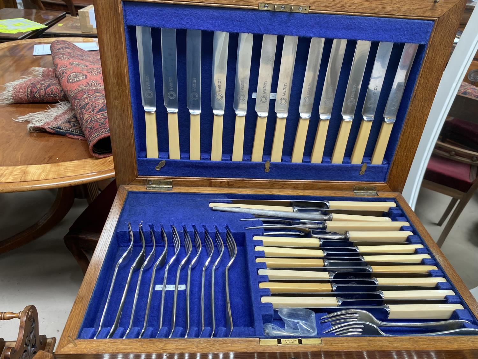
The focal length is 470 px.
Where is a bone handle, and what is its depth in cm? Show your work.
Pixel: (364, 226)
Opposite edges: (327, 226), (409, 224)
Size in pixels = √((409 - 327)² + (226 - 224)²) = 82 px
Actual size ≈ 13.6 cm
Depth = focal length × actual size / size in pixels = 470 × 13.6 / 82 = 78.0 cm
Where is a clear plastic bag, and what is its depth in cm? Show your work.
Pixel: (293, 323)
Opposite edges: (264, 327), (315, 320)
Size in pixels = √((315 - 264)² + (327 - 320)²) = 51 px
Actual size ≈ 6.9 cm
Depth = focal length × actual size / size in pixels = 470 × 6.9 / 51 = 63.6 cm
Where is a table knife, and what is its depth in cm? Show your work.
Pixel: (148, 88)
Opposite edges: (143, 26), (153, 157)
Size in pixels = √((153 - 143)² + (157 - 26)²) = 131 px
Actual size ≈ 20.3 cm
Depth = focal length × actual size / size in pixels = 470 × 20.3 / 131 = 72.8 cm
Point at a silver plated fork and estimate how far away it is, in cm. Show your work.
Pixel: (376, 322)
Opposite edges: (322, 317), (469, 323)
Size in pixels = √((469 - 322)² + (323 - 317)²) = 147 px
Actual size ≈ 20.3 cm
Depth = focal length × actual size / size in pixels = 470 × 20.3 / 147 = 64.9 cm
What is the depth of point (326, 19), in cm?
66.7
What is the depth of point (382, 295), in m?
0.674
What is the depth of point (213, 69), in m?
0.718
